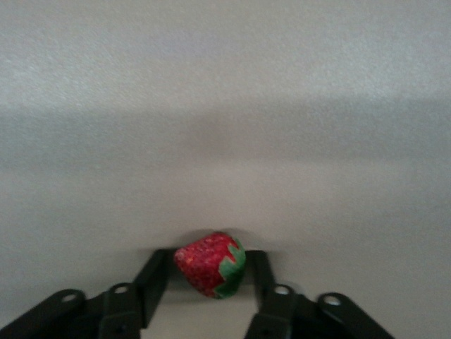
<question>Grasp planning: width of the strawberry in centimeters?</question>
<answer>3.2</answer>
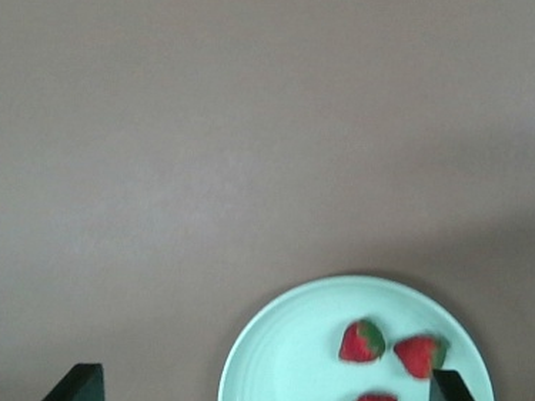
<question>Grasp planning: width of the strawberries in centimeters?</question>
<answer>3.0</answer>
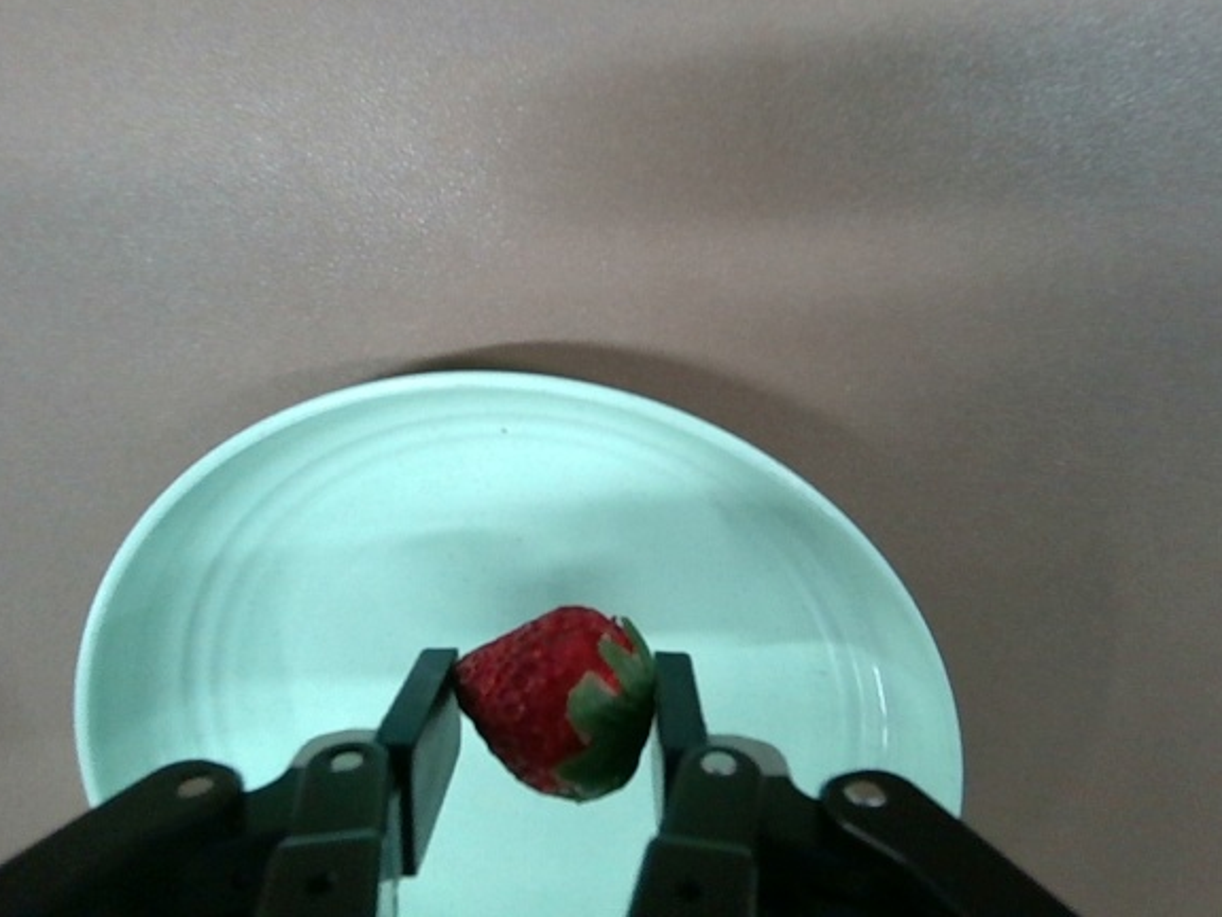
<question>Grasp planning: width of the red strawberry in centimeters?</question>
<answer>3.1</answer>
